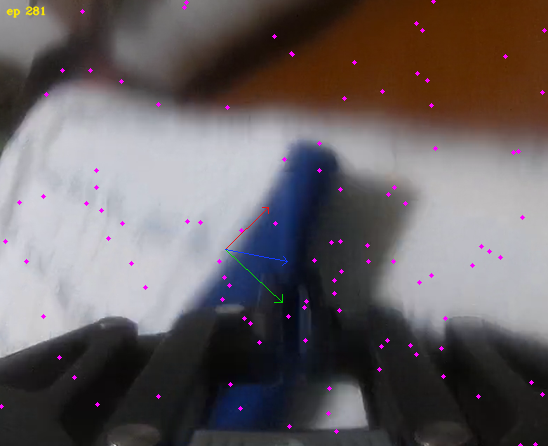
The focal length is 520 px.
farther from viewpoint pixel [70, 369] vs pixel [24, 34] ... Pixel [24, 34]
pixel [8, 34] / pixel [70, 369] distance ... 258.0 cm
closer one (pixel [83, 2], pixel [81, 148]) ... Pixel [81, 148]
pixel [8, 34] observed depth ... 215.0 cm
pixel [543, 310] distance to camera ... 13.5 cm
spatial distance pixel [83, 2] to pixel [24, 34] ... 121.5 cm
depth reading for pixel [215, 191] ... 29.1 cm
